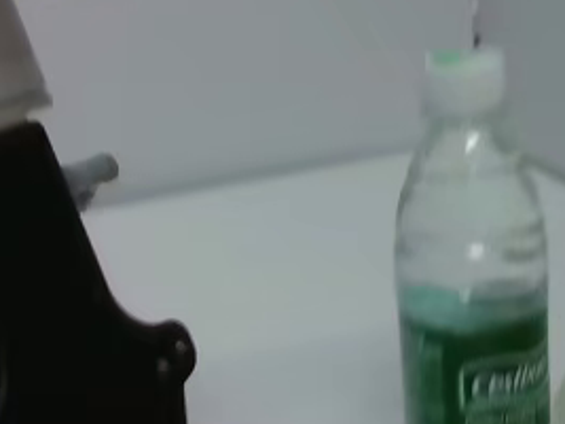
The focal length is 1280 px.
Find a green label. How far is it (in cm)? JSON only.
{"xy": [475, 374], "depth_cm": 48.3}
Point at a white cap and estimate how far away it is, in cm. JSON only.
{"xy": [464, 79], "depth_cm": 45.9}
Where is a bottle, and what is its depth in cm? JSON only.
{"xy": [470, 217], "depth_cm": 47.3}
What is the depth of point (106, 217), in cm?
85.8
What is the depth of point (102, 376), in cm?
33.0
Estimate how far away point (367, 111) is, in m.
0.948
